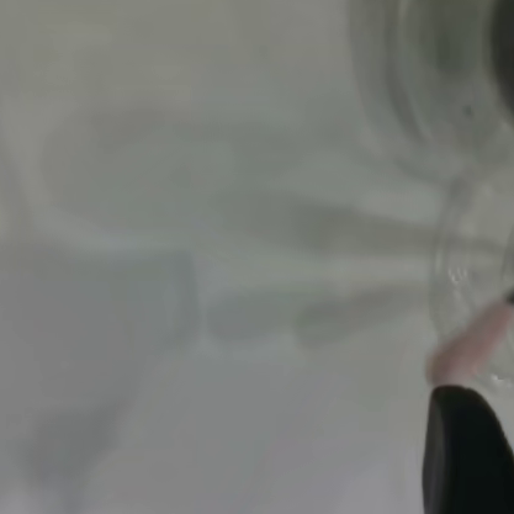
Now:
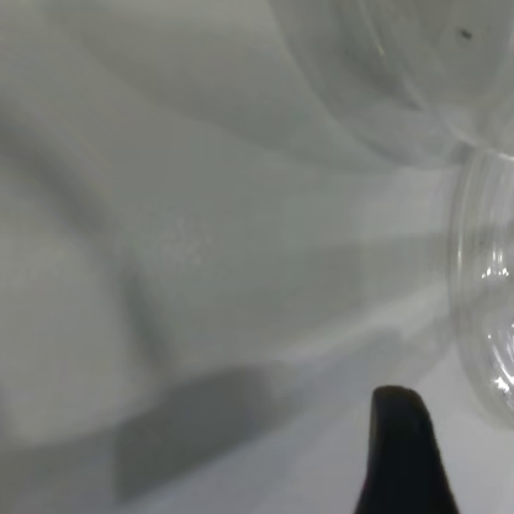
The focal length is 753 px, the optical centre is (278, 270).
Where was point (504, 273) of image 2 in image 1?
[472, 270]
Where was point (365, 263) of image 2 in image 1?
[373, 227]
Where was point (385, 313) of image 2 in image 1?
[380, 264]
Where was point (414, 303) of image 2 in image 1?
[402, 266]
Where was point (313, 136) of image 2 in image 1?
[355, 140]
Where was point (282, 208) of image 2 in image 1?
[327, 177]
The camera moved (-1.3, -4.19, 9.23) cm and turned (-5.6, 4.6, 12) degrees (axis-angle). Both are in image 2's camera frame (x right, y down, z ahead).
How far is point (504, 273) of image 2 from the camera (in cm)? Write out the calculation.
Same point in image 1: (472, 270)
Lens distortion: small
Without the rotation = (472, 270) rotated by (5.6, -4.6, -12) degrees = (398, 164)
Shift in y = 164 - 273 = -109 px
Pixels from centre = 164 - 270 = -106 px
Depth = (focal length * move down - pixels from centre * move ahead) / shift = (753 * (-4.19) - (-106) * 9.23) / (-109) = (-3155.07 - (-978.38)) / (-109) = -2176.69 / (-109) = 20.0 cm
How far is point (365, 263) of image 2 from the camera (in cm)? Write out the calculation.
Same point in image 1: (373, 227)
Lens distortion: small
Without the rotation = (373, 227) rotated by (5.6, -4.6, -12) degrees = (294, 141)
Shift in y = 141 - 263 = -122 px
Pixels from centre = 141 - 270 = -129 px
Depth = (focal length * move down - pixels from centre * move ahead) / shift = (753 * (-4.19) - (-129) * 9.23) / (-122) = (-3155.07 - (-1190.67)) / (-122) = -1964.4 / (-122) = 16.1 cm
